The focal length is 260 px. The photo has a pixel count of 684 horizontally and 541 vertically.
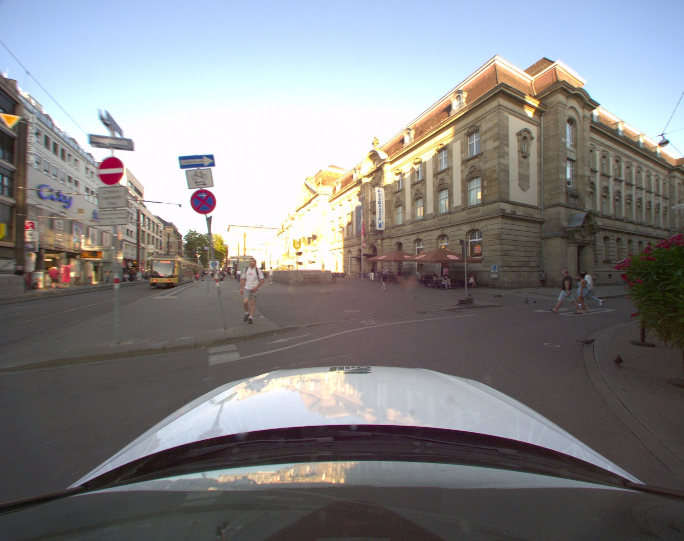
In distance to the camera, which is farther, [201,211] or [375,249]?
[375,249]

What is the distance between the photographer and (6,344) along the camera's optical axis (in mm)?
5672

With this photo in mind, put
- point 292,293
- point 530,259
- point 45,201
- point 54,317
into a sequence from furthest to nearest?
point 45,201 > point 530,259 > point 292,293 > point 54,317

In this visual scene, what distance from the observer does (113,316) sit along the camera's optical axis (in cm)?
834

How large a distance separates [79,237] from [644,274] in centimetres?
5360

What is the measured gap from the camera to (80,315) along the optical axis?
9.61 m

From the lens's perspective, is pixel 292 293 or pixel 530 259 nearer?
pixel 292 293

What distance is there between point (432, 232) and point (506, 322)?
22396mm

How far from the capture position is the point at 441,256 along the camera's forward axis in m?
21.3

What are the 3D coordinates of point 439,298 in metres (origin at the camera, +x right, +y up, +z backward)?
(5.27, -1.63, -14.49)

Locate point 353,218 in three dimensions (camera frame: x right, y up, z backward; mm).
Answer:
(1214, 9011, -46288)

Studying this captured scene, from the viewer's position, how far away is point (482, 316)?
29.4 feet

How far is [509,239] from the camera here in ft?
73.3

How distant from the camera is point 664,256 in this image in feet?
9.60

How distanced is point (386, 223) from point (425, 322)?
29649mm

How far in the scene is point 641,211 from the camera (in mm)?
34043

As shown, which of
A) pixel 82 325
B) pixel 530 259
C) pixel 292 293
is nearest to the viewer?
pixel 82 325

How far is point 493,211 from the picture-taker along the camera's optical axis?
22538 mm

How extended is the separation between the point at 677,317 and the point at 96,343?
29.5 feet

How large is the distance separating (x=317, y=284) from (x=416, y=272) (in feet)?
36.0

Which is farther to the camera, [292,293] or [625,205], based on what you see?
[625,205]

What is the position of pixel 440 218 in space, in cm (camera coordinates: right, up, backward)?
(1024, 547, -2796)

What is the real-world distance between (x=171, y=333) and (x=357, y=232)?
36.3 m
